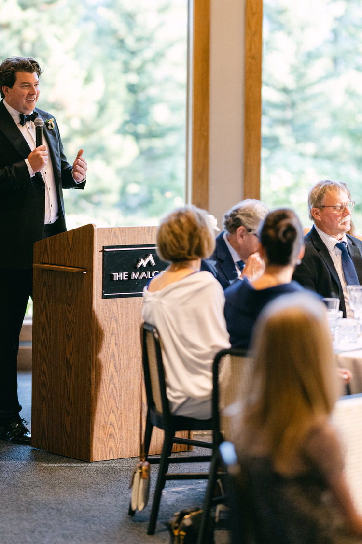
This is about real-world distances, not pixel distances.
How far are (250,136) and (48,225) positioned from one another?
337 cm

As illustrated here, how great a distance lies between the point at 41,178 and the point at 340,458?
17.7 feet

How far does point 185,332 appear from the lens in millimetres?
5807

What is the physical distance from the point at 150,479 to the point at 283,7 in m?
5.78

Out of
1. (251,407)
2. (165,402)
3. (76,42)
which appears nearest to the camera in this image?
(251,407)

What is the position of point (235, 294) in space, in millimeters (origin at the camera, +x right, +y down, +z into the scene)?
(196, 81, 5707)

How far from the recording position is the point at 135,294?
25.3 ft

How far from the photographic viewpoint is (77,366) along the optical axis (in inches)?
299

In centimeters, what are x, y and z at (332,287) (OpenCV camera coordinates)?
(74, 8, 778)

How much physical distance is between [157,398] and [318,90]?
6.59m

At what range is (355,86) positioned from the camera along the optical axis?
12188mm

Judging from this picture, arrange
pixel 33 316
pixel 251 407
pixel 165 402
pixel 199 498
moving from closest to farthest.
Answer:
pixel 251 407
pixel 165 402
pixel 199 498
pixel 33 316

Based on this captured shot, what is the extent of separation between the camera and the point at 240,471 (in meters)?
3.28

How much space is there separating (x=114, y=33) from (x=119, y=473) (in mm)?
5472

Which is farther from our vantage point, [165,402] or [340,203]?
[340,203]

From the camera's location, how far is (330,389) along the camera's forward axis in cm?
321

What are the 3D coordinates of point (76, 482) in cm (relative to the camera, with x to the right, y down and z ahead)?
(-47, 94, 711)

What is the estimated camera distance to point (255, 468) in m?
3.22

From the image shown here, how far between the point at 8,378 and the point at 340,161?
15.4ft

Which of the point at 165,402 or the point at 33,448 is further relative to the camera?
the point at 33,448

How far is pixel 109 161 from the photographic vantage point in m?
12.3

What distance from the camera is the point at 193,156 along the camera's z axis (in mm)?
11727
